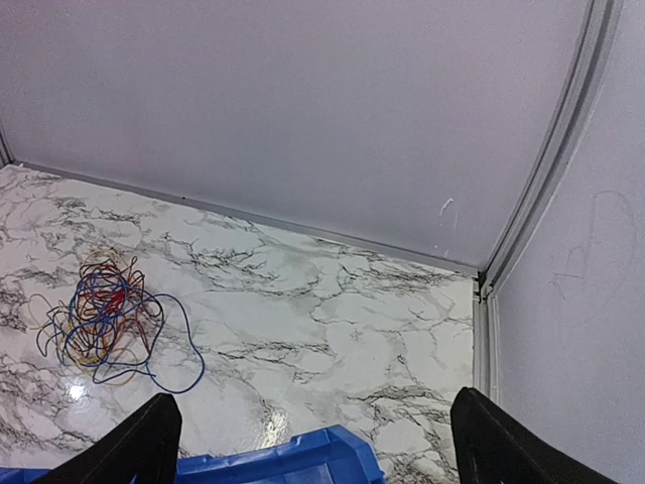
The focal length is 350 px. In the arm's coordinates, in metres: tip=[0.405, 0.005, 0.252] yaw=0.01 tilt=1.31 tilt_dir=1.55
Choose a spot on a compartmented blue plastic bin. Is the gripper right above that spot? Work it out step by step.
Compartmented blue plastic bin: at (326, 456)
Spot straight below the gripper: below the image
Gap right in the image ≈ 0.025 m
Gap up in the image ≈ 0.038 m
Image right, in the arm's axes = (cos(yaw), sin(yaw)) = (cos(0.01), sin(0.01)) = (1.000, 0.010)
Image up, in the arm's axes = (-sin(yaw), cos(yaw)) = (-0.010, 1.000)
Move = gap right × image right + gap up × image up = 0.025 × (1.000, 0.010) + 0.038 × (-0.010, 1.000) = (0.025, 0.038) m
Goal = tip + move = (0.405, 0.005) + (0.025, 0.038) = (0.430, 0.043) m
Distance to move = √(0.025² + 0.038²) = 0.045 m
Lined up (within 0.02 m)? 0.045 ≥ 0.02, so no
